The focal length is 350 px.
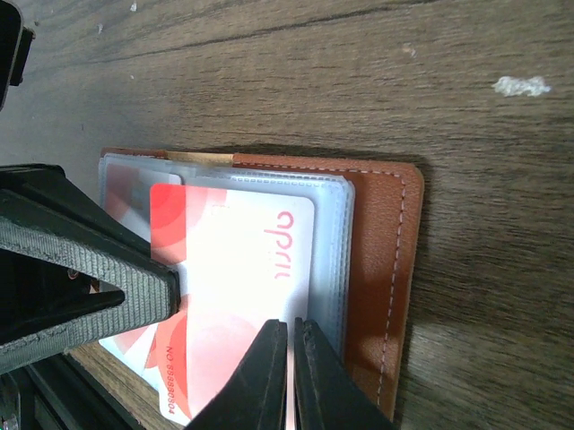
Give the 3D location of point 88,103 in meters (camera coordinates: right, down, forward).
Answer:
(-0.108, -0.061, 0.190)

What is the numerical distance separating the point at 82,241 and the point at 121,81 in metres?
0.096

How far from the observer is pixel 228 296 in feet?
0.343

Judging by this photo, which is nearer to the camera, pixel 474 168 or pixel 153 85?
pixel 474 168

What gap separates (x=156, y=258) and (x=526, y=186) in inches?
4.07

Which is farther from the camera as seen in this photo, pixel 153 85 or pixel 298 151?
pixel 153 85

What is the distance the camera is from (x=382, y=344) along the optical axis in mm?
87

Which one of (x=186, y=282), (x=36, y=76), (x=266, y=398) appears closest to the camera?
(x=266, y=398)

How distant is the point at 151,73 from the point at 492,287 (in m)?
0.149

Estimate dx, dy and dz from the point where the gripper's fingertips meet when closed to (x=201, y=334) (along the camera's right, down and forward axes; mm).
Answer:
(-28, 4, 16)

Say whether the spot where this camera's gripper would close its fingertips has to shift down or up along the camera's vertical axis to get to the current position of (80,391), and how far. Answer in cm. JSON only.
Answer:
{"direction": "down", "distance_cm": 8.7}

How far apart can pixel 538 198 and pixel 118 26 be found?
0.183 metres

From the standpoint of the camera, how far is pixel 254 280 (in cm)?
9.9

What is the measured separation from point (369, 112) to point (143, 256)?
81 millimetres

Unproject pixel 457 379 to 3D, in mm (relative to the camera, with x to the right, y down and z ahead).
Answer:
(40, 38, 81)

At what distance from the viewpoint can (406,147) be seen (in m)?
0.085

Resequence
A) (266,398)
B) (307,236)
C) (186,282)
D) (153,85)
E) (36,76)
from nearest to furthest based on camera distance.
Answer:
(266,398), (307,236), (186,282), (153,85), (36,76)

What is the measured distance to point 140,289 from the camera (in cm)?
10.8

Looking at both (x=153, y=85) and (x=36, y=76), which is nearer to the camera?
(x=153, y=85)

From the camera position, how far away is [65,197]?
122 mm

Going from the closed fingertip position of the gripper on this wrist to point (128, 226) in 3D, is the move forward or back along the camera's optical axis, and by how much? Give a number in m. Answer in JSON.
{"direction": "forward", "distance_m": 0.038}

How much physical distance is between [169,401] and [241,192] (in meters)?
0.081

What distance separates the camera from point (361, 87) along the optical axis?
9.1 cm

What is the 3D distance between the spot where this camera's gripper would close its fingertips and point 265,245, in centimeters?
2.7

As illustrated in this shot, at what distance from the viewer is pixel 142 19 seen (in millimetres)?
152

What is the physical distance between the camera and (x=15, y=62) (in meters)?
0.126

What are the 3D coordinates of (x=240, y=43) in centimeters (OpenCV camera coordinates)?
(-1.5, -5.7, 11.6)
